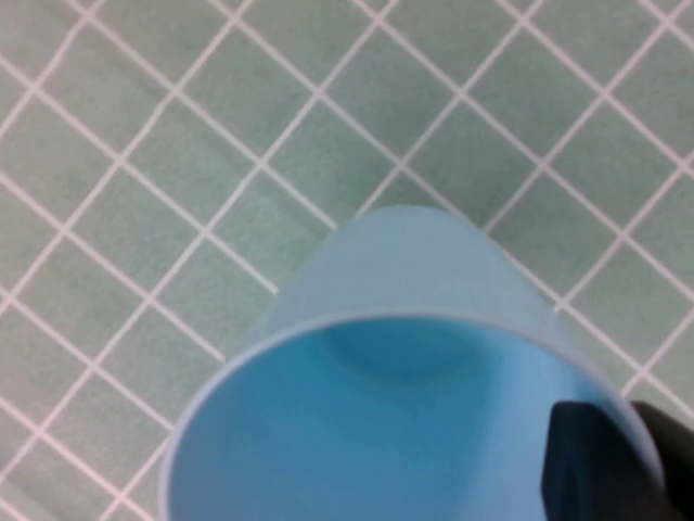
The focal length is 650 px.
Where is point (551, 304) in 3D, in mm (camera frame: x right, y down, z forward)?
(97, 17, 300)

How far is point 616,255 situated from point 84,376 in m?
0.249

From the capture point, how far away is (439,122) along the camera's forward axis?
0.958 ft

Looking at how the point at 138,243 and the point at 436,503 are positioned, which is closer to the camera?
the point at 436,503

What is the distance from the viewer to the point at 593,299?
0.300m

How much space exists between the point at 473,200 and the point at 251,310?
11.3cm

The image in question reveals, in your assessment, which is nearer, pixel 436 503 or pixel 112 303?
pixel 436 503

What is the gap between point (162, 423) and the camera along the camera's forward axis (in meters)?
0.306

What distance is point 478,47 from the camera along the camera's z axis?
28.9 cm

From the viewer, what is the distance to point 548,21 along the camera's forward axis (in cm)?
28.8

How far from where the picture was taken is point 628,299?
300 millimetres

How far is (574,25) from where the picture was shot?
11.34 inches

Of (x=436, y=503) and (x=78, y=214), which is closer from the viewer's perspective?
(x=436, y=503)

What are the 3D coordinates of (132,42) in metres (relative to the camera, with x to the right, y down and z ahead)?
(-0.090, -0.099, 0.290)

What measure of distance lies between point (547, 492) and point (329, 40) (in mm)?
226

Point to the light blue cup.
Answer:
(411, 434)

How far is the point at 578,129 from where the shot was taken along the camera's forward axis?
0.959 ft

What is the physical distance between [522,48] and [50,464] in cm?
28.6
